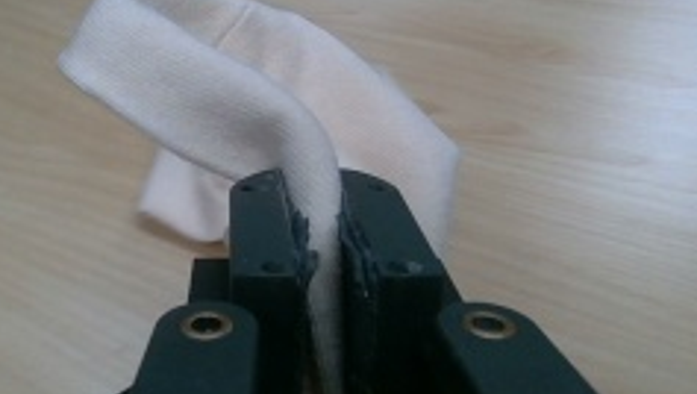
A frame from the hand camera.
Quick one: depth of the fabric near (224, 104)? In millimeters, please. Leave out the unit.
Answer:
127
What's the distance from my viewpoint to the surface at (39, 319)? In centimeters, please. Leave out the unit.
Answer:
21.6
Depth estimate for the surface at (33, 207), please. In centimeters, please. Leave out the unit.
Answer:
25.3
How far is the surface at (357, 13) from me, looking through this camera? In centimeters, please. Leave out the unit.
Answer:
35.2
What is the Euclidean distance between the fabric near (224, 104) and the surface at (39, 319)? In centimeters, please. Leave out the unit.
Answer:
13.8
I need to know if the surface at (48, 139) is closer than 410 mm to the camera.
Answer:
Yes
